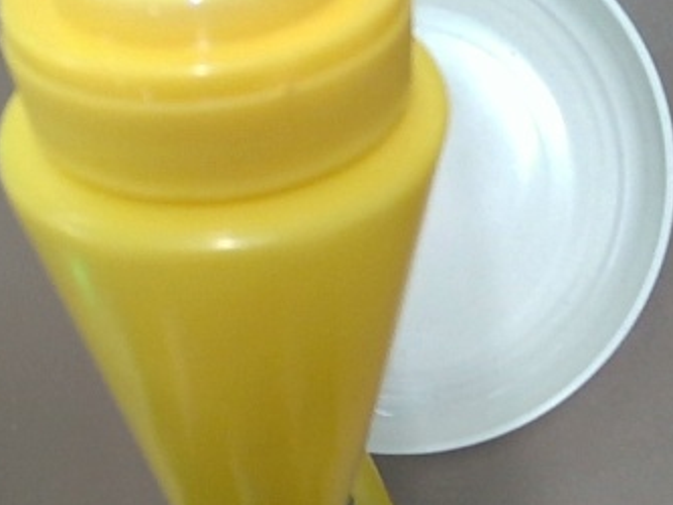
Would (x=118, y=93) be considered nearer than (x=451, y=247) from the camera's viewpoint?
Yes

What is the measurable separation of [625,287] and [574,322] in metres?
0.021

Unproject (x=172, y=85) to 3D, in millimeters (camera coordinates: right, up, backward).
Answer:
(-13, 13, -62)

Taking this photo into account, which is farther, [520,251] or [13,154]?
[520,251]

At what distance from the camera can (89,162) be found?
0.066 meters

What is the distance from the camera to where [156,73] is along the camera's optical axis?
62mm

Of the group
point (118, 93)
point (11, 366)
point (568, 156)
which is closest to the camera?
point (118, 93)

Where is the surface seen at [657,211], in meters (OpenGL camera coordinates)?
(0.109, 0.014, -0.266)

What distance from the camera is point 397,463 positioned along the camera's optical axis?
0.316 metres

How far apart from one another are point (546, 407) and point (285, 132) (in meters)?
0.231

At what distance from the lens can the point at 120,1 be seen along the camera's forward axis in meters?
0.062

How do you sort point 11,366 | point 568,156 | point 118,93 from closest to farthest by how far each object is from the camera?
point 118,93
point 568,156
point 11,366

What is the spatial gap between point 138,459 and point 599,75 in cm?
24.3

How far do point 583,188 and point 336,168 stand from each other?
0.749ft

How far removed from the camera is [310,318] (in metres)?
0.079

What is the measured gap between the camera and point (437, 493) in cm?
31.4

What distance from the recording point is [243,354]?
0.079m

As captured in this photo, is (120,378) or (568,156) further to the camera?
(568,156)

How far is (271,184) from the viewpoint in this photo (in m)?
0.070

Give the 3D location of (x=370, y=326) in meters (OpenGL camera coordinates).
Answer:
(0.004, -0.008, -0.087)

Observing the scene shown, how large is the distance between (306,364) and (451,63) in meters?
0.227

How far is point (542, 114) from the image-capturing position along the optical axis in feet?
0.935
